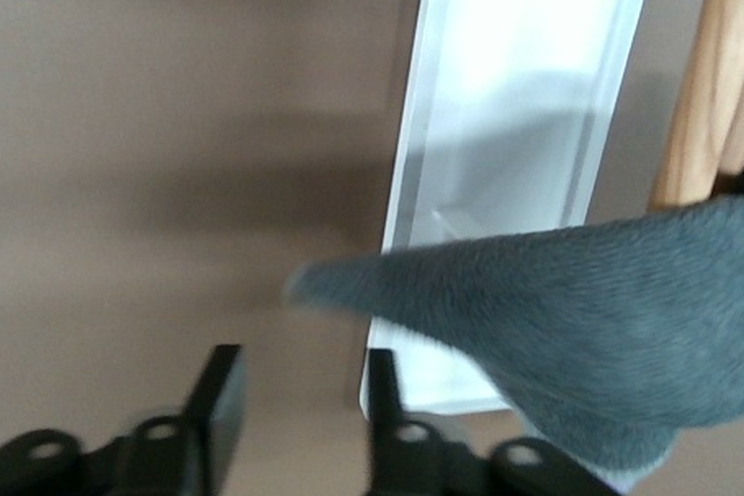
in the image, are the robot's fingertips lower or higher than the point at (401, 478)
Higher
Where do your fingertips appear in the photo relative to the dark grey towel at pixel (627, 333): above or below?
Below
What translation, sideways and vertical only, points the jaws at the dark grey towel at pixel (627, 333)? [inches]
3.6 inches to the right, 0.5 inches up
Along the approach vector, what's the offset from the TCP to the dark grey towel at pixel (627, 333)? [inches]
About 0.7 inches
